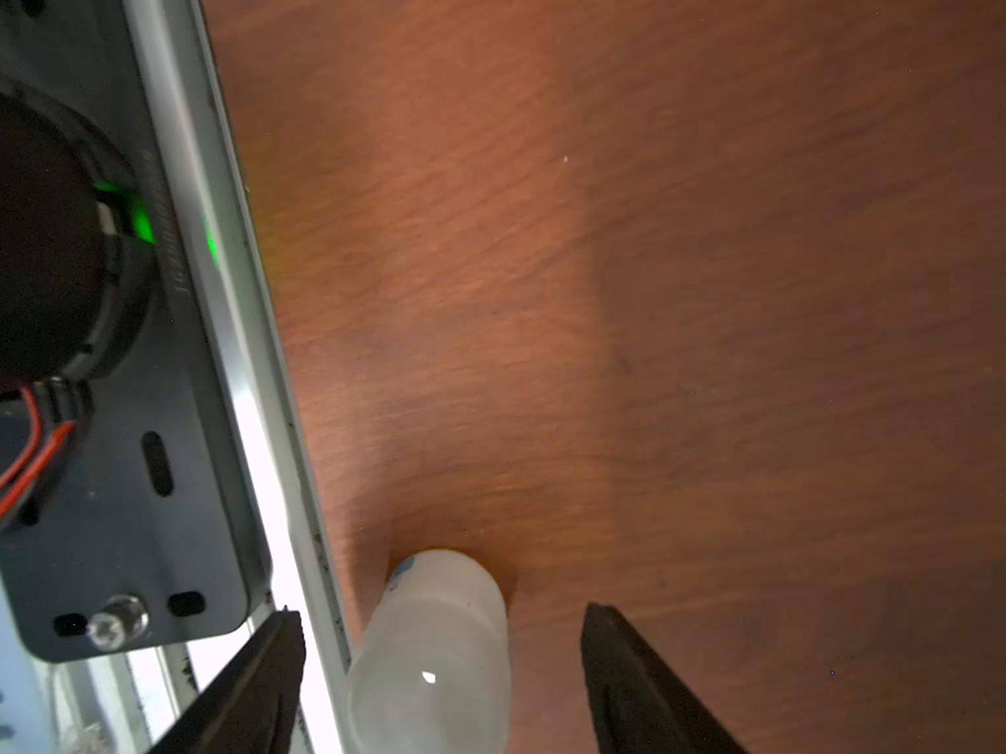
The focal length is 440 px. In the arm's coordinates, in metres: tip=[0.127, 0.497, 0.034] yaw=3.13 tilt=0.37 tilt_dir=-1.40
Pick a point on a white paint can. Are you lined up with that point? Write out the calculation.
White paint can: at (431, 670)
Spot straight below the gripper: (454, 639)
Gap right in the picture: about -0.004 m
Gap up in the picture: about 0.000 m
Picture right, in the arm's axes = (cos(yaw), sin(yaw)) = (cos(3.13), sin(3.13)) = (-1.000, 0.012)
Picture up, in the arm's axes = (-sin(yaw), cos(yaw)) = (-0.012, -1.000)
Move = gap right * picture right + gap up * picture up = -0.004 * (-1.000, 0.012) + 0.000 * (-0.012, -1.000) = (0.004, 0.000) m
Target = tip + move = (0.127, 0.497) + (0.004, 0.000) = (0.131, 0.497) m
Distance to move = sqrt(0.004^2 + 0.000^2) = 0.004 m
Lined up (within 0.02 m)? 0.004 < 0.02, so yes
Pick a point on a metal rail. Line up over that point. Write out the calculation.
Metal rail: at (255, 435)
Spot straight below the gripper: (454, 639)
Gap right in the picture: about -0.053 m
Gap up in the picture: about 0.036 m
Picture right, in the arm's axes = (cos(yaw), sin(yaw)) = (cos(3.13), sin(3.13)) = (-1.000, 0.012)
Picture up, in the arm's axes = (-sin(yaw), cos(yaw)) = (-0.012, -1.000)
Move = gap right * picture right + gap up * picture up = -0.053 * (-1.000, 0.012) + 0.036 * (-0.012, -1.000) = (0.053, -0.037) m
Target = tip + move = (0.127, 0.497) + (0.053, -0.037) = (0.180, 0.460) m
Distance to move = sqrt(0.053^2 + (-0.037)^2) = 0.065 m
Lined up before the move (within 0.02 m)? 0.065 >= 0.02, so no
